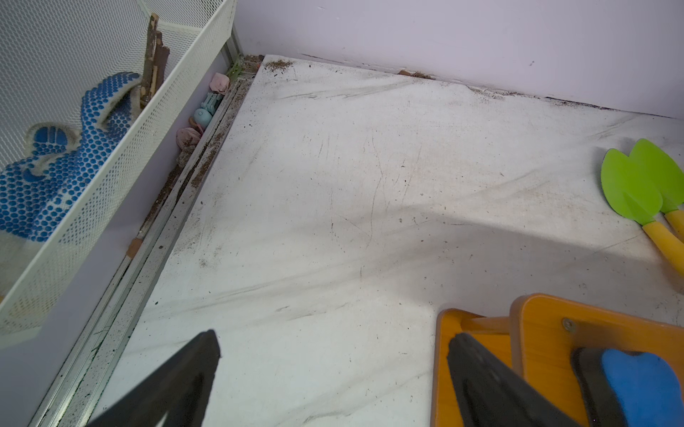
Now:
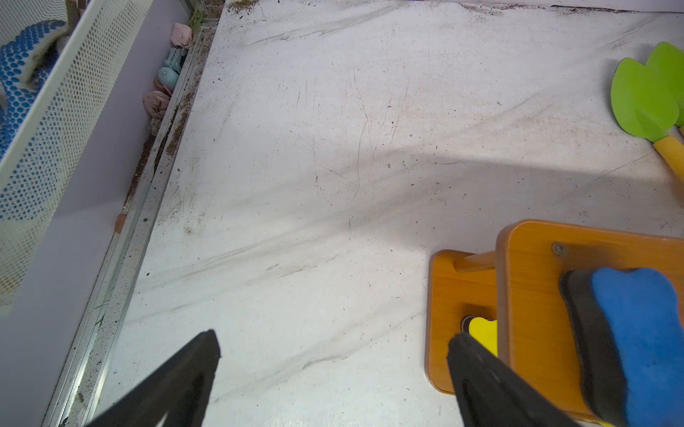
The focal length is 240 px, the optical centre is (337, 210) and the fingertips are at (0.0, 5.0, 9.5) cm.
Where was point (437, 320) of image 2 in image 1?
[444, 382]
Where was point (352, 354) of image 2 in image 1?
[356, 412]
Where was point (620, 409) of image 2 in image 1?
out of view
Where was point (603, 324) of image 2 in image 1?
[615, 405]
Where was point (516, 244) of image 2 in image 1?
[529, 316]
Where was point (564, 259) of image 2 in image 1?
[573, 336]
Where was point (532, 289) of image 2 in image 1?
[545, 361]
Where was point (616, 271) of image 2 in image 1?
[623, 353]
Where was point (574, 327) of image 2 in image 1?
[587, 405]
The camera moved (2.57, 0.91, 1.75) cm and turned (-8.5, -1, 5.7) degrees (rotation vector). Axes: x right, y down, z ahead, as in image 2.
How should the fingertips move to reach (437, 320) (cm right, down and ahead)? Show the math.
Same point in image 1: (444, 382)
Lens distortion: small
Without the rotation = (444, 382) rotated by (8.5, 1, -5.7) degrees = (453, 324)
Parallax in x = 453 − 437 = 16 px
Pixels from centre = 453 − 337 = 116 px
Depth = (focal length × move right − pixels from centre × move ahead) ÷ parallax = (240 × 2.57 − 116 × 1.75) ÷ 16 = (616.8 − 203) ÷ 16 = 413.8 ÷ 16 = 25.9 cm
Right of the camera ≈ 10.8 cm
Down from the camera ≈ 11.1 cm
From the fingertips = (right, down, depth) − fingertips = (10.8, 11.1, 25.9) − (0.0, 5.0, 9.5) = (10.8, 6.1, 16.4) cm
Between the fingers? no
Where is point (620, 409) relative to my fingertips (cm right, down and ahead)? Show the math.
Same point in image 1: out of view, so can't triangulate
Depth ≈ 10.8 cm
Right of the camera ≈ 12.8 cm
Down from the camera ≈ 8.4 cm
From the fingertips = (right, down, depth) − fingertips = (12.8, 8.4, 10.8) − (0.0, 5.0, 9.5) = (12.8, 3.4, 1.3) cm
Between the fingers? no
